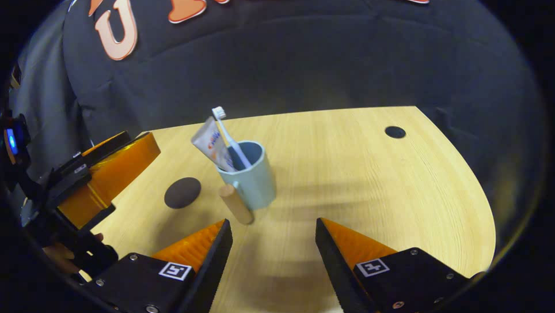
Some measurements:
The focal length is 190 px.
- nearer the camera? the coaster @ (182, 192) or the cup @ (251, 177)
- The cup
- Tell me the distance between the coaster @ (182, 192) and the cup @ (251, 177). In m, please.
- 0.217 m
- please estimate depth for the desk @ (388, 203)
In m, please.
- 0.248 m
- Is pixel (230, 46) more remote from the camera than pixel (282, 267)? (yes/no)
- Yes
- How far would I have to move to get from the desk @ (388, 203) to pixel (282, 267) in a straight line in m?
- 0.193 m
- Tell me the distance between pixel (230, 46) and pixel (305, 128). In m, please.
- 0.306 m
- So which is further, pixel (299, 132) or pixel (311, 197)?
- Pixel (299, 132)
